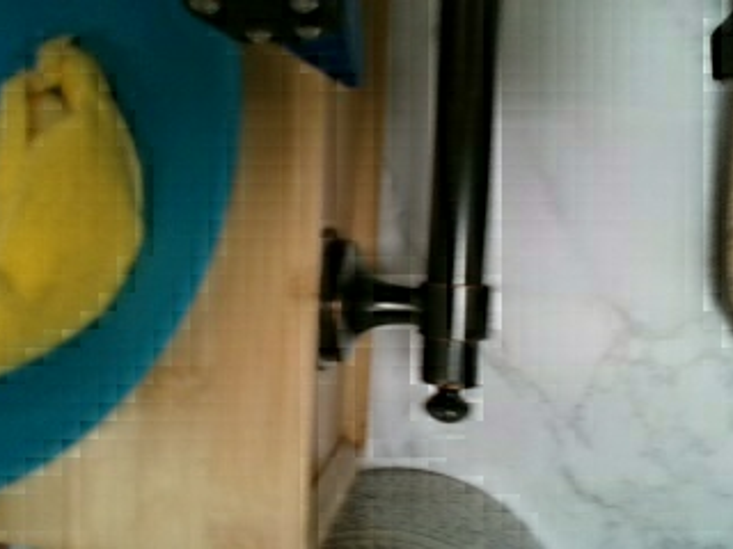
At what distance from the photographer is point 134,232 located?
0.665 ft

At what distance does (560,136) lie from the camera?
12.62 inches

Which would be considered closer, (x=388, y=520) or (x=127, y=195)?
(x=127, y=195)

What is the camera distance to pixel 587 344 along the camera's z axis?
0.325m

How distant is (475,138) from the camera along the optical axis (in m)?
0.239

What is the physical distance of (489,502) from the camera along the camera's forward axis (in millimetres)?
330

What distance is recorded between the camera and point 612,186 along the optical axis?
0.318 m

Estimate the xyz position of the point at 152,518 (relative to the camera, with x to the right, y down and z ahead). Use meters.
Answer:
(-0.066, 0.076, 0.223)

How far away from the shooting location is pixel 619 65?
314 millimetres

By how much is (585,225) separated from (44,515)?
24.3 cm

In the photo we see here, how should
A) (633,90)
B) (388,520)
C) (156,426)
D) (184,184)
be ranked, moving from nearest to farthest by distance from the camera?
(184,184) < (156,426) < (388,520) < (633,90)

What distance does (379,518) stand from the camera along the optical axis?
0.291 meters

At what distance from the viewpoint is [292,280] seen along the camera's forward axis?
210mm

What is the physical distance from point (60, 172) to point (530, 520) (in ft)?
0.852

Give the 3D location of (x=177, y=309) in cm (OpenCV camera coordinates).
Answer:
(-5.2, 1.0, 19.6)

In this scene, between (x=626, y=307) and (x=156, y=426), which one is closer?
(x=156, y=426)

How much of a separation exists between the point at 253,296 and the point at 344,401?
117 mm

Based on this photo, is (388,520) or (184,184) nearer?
(184,184)

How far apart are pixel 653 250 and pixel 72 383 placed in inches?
9.64

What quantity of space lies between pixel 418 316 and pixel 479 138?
0.066 m

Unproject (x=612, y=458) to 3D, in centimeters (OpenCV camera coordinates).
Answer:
(11.5, 8.6, 32.6)

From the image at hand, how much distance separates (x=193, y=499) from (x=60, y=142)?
112mm

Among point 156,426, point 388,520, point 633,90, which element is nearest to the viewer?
point 156,426
